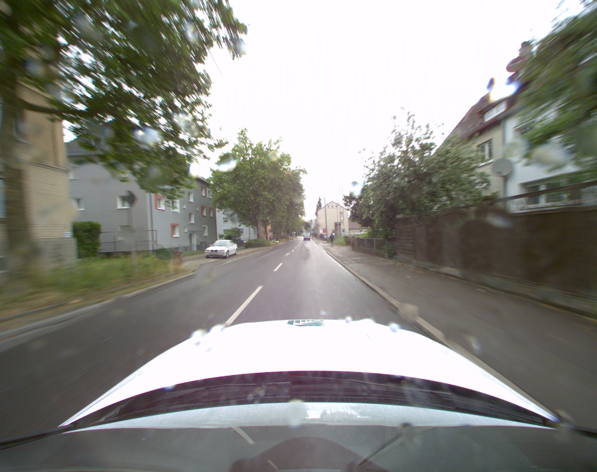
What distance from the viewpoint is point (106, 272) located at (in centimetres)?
663

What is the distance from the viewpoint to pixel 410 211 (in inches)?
374

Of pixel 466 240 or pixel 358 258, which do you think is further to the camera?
pixel 358 258

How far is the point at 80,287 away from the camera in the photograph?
5509 mm

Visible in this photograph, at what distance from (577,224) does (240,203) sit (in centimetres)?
2739

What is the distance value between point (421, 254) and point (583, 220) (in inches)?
202

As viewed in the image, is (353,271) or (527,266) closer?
(527,266)

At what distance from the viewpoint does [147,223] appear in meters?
20.5

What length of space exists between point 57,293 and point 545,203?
33.2ft

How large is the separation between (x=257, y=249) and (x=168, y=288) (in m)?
19.8

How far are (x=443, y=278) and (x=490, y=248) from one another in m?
1.57

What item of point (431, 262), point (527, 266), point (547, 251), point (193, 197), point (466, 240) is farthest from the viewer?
point (193, 197)

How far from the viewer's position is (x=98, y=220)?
20.6 metres

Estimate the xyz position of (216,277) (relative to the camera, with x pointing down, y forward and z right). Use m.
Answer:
(1.62, 8.62, -3.34)

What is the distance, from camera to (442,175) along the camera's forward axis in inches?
361

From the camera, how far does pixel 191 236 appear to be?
1150 inches

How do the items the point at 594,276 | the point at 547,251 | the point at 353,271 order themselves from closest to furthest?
the point at 594,276, the point at 547,251, the point at 353,271

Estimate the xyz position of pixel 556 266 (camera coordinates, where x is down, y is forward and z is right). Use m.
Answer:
(0.54, 3.86, 4.39)

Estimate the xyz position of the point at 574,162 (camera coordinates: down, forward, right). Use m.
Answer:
(-1.39, 4.37, 5.31)

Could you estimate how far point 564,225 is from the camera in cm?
373

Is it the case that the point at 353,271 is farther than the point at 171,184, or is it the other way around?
the point at 171,184

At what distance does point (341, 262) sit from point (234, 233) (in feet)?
109

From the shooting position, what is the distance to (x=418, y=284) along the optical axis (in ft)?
19.9
